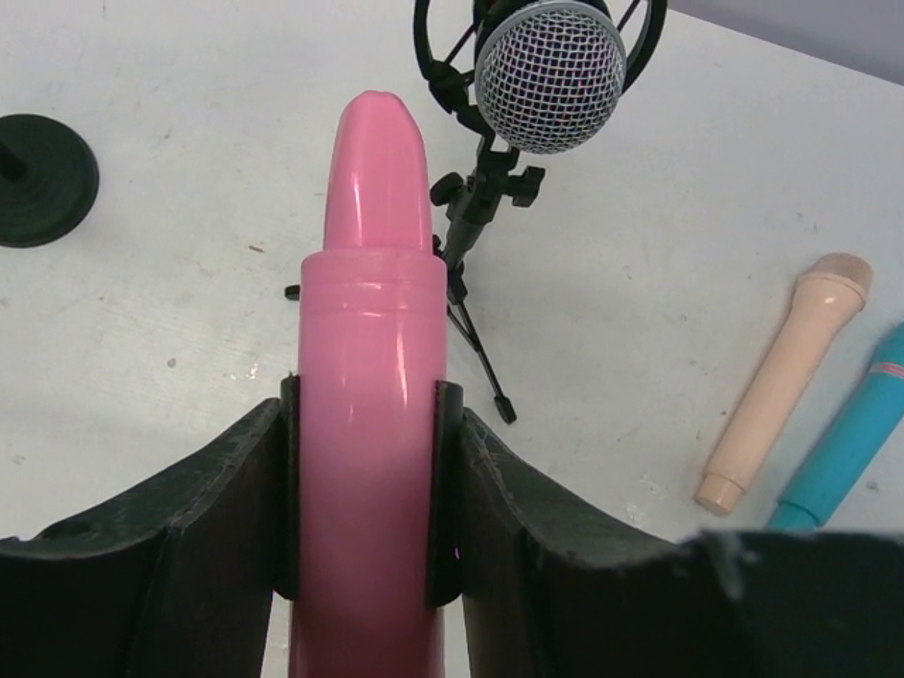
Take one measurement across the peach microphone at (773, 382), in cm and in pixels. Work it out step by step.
Real size ≈ 23.3 cm
Endpoints: (698, 502), (854, 256)
Size in the image = √((854 - 698)² + (502 - 256)²) = 291 px
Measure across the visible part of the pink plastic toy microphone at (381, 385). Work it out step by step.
Real size ≈ 2.7 cm
Endpoints: (300, 384), (436, 386)
Size in the image = √((436 - 300)² + (386 - 384)²) = 136 px
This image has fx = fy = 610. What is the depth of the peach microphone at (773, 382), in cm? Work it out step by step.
Distance from the camera = focal length × real size / size in the image = 610 × 23.3 / 291 = 48.8 cm
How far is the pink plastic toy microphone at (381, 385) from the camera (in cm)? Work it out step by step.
Distance from the camera = focal length × real size / size in the image = 610 × 2.7 / 136 = 12.1 cm
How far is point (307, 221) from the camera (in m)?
0.50
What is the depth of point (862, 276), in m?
0.47
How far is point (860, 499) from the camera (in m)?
0.48
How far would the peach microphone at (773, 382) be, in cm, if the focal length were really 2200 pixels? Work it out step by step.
Distance from the camera = focal length × real size / size in the image = 2200 × 23.3 / 291 = 176.2 cm
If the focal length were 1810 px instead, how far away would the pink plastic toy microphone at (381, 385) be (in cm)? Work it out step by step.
Distance from the camera = focal length × real size / size in the image = 1810 × 2.7 / 136 = 35.9 cm
